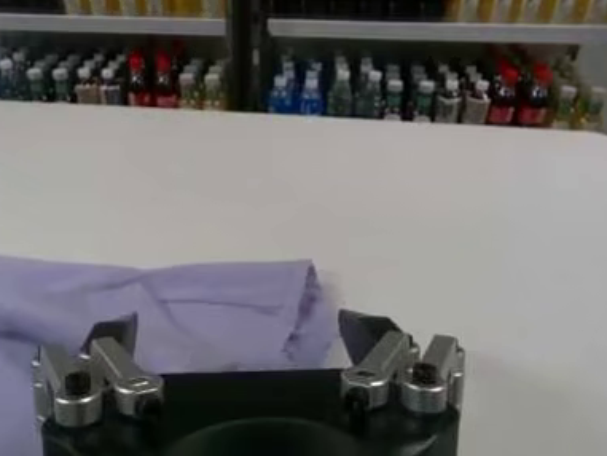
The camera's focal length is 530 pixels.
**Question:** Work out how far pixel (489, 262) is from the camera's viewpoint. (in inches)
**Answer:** approx. 16.4 inches

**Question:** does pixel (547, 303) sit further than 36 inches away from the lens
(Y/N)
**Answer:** N

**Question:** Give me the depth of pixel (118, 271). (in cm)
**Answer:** approx. 37.9 centimeters

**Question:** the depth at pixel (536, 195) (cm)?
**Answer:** approx. 50.4 centimeters

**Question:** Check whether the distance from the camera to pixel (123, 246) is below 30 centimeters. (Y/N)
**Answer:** N

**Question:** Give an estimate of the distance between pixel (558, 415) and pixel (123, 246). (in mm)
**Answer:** approx. 316 millimeters

